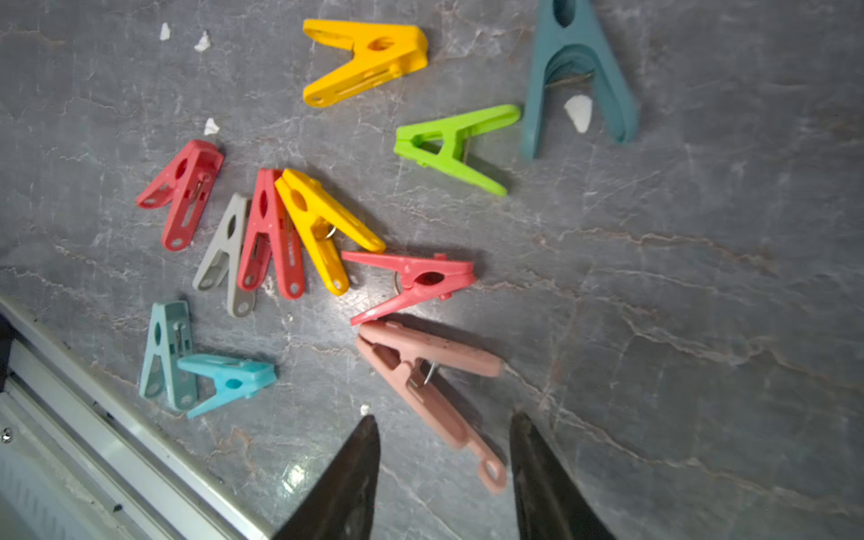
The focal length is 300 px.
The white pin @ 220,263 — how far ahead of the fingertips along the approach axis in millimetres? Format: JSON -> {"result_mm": 73}
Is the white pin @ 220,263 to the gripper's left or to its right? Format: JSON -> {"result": "left"}
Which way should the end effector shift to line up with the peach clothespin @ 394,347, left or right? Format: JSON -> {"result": "left"}
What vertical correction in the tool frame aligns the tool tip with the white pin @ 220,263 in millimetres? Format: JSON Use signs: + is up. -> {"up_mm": 19}
